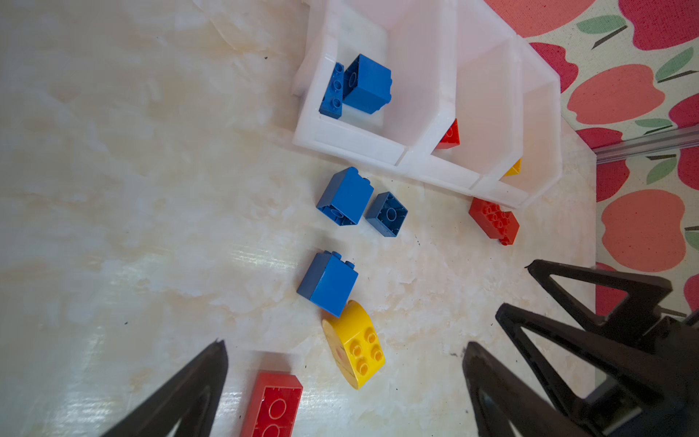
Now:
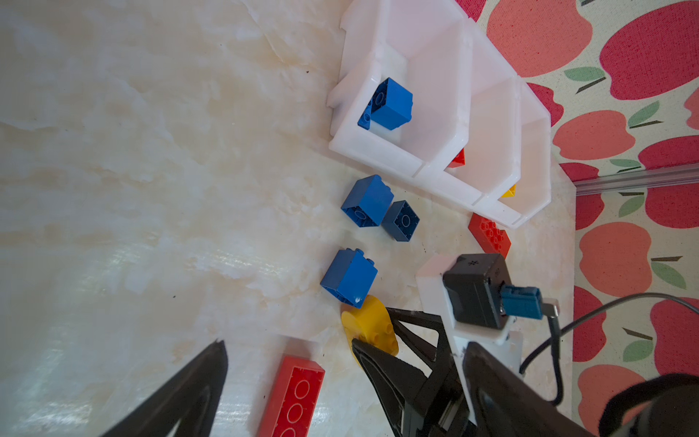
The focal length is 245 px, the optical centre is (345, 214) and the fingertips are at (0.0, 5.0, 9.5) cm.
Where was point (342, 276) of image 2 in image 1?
[315, 284]
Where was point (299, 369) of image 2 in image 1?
[273, 388]
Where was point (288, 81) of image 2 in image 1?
[243, 71]
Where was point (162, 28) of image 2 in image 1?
[84, 26]
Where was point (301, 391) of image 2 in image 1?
[277, 411]
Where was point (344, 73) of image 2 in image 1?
[305, 55]
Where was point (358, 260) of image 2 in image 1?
[334, 264]
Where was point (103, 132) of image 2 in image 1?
[23, 152]
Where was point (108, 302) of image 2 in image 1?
[49, 336]
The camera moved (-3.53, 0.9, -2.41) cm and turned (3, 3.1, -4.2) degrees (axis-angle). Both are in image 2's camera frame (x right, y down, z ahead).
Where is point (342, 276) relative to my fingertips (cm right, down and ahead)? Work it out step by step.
In image 1: (315, 284)
Lens distortion: small
With the camera's turn undone = (315, 284) rotated by (-3, -3.1, 4.2) degrees = (295, 296)
Parallax in x = 295 - 342 = -47 px
Pixels from centre = 295 - 345 = -50 px
Depth = (focal length · move right - pixels from centre · move ahead) / parallax = (245 · (-3.53) - (-50) · (-2.41)) / (-47) = (-864.85 - 120.5) / (-47) = -985.35 / (-47) = 21.0 cm
Right of the camera ≈ -0.3 cm
Down from the camera ≈ 5.0 cm
From the fingertips = (right, down, depth) - fingertips = (-0.3, 5.0, 21.0) - (0.0, 5.0, 9.5) = (-0.3, 0.0, 11.5) cm
Between the fingers? no
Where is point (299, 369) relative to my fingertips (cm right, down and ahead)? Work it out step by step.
In image 1: (273, 388)
Lens distortion: small
With the camera's turn undone = (273, 388) rotated by (-3, -3.1, 4.2) degrees = (241, 405)
Parallax in x = 241 - 299 = -58 px
Pixels from centre = 241 - 345 = -104 px
Depth = (focal length · move right - pixels from centre · move ahead) / parallax = (245 · (-3.53) - (-104) · (-2.41)) / (-58) = (-864.85 - 250.64) / (-58) = -1115.49 / (-58) = 19.2 cm
Right of the camera ≈ -3.6 cm
Down from the camera ≈ 11.4 cm
From the fingertips = (right, down, depth) - fingertips = (-3.6, 11.4, 19.2) - (0.0, 5.0, 9.5) = (-3.6, 6.4, 9.7) cm
Between the fingers? no
